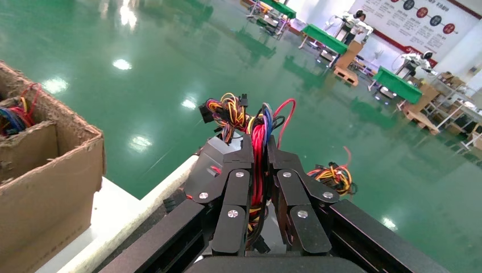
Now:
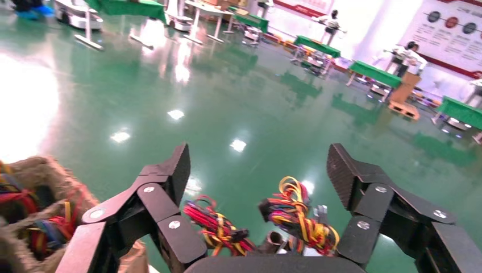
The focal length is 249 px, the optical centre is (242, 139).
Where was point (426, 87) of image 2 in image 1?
[367, 57]
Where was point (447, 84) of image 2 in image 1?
[384, 56]
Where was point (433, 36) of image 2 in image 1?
[379, 8]
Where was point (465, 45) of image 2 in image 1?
[403, 20]
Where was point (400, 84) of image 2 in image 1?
[345, 51]
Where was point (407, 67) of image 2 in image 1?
[353, 35]
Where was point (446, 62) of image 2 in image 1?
[386, 34]
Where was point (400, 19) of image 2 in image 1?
out of view
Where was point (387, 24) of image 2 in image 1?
out of view
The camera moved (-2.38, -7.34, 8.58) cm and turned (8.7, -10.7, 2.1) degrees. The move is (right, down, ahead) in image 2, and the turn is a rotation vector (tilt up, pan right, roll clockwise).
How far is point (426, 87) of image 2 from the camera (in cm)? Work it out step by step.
In image 1: (367, 57)
Lens distortion: small
Corrected for the turn = (367, 57) rotated by (-8.7, 10.7, -2.1) degrees = (422, 84)
Disparity in x = 422 - 426 = -4 px, too small to triangulate
Depth ≈ 512.3 cm
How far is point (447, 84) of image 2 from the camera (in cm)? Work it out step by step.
In image 1: (384, 56)
Lens distortion: small
Corrected for the turn = (384, 56) rotated by (-8.7, 10.7, -2.1) degrees = (443, 82)
Disparity in x = 443 - 447 = -4 px, too small to triangulate
Depth ≈ 497.1 cm
